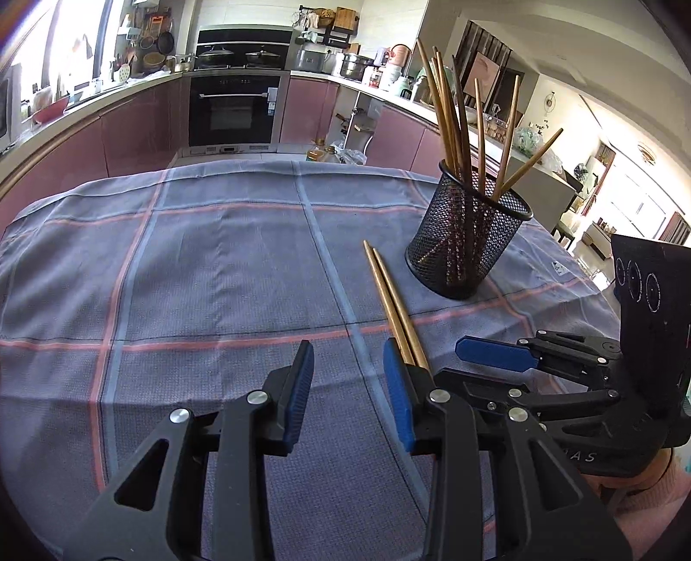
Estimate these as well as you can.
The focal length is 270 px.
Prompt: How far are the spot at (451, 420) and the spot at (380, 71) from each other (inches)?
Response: 79.5 inches

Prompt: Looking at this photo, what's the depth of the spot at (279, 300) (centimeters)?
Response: 18.0 centimeters

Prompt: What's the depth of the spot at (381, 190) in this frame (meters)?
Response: 0.329 meters

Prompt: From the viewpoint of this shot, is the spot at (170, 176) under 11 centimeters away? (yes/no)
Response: no

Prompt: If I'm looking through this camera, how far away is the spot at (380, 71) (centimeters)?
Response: 142.1 centimeters

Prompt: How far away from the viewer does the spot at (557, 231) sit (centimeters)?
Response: 166.5 centimeters

